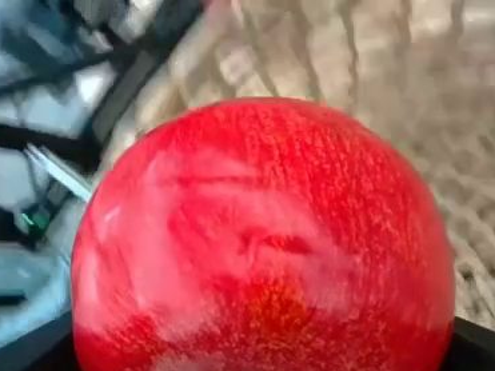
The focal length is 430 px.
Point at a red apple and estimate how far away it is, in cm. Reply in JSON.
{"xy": [259, 279], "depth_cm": 6.6}
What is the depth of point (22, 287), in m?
0.752
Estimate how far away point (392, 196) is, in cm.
7.3
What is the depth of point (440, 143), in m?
0.304
